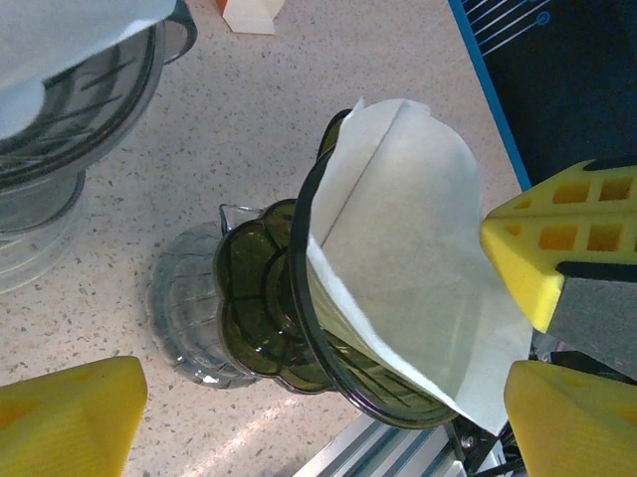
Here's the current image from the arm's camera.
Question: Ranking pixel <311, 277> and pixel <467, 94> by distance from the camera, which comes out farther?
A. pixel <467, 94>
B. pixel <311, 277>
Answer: A

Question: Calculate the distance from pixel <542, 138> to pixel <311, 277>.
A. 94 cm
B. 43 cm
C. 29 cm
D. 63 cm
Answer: D

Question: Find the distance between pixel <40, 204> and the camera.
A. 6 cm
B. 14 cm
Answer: B

